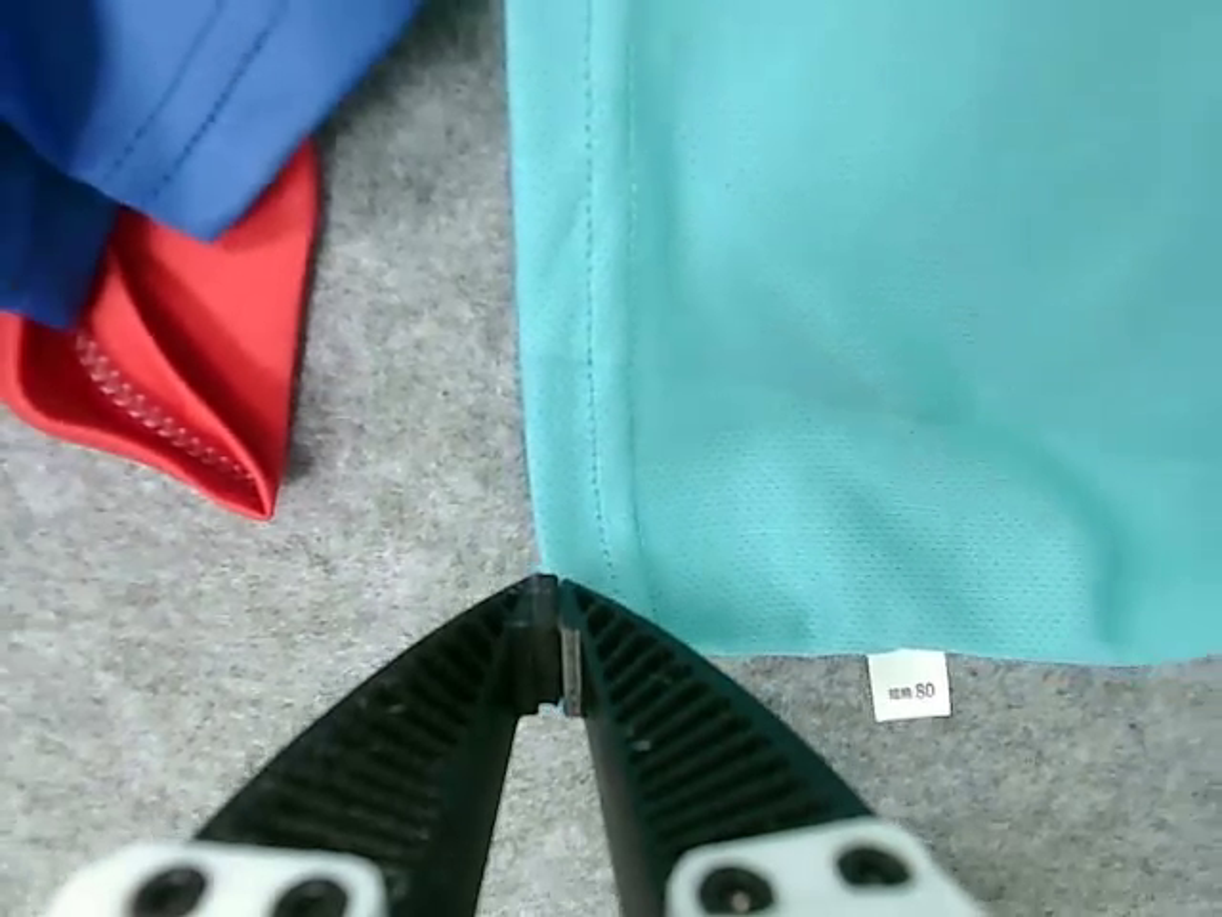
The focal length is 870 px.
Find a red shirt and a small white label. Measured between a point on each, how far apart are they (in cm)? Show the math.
Red shirt: pixel (174, 365), depth ≈ 14.3 cm
Small white label: pixel (907, 681), depth ≈ 18.4 cm
Difference in the image plane ≈ 14.9 cm
Depth difference = 18.4 − 14.3 = 4.1 cm
Distance = √(difference in the image plane² + depth difference²) = √(14.9² + 4.1²) = 15.5 cm
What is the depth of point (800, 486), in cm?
15.1
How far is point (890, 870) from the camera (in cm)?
7.6
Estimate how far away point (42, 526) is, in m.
0.170
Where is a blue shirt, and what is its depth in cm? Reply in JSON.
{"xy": [155, 98], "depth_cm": 12.0}
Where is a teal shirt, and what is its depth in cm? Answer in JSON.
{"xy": [860, 325], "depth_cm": 15.0}
